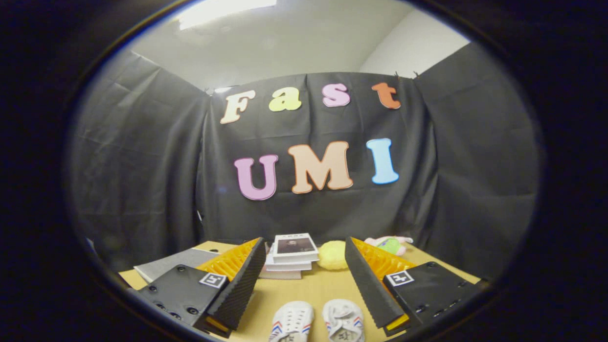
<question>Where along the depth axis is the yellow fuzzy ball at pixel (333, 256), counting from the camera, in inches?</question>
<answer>19.1 inches.</answer>
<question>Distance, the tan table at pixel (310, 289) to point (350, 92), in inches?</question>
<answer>53.8 inches.</answer>
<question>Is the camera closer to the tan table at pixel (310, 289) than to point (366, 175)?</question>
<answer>Yes.</answer>
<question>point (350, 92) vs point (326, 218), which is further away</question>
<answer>Point (350, 92).</answer>
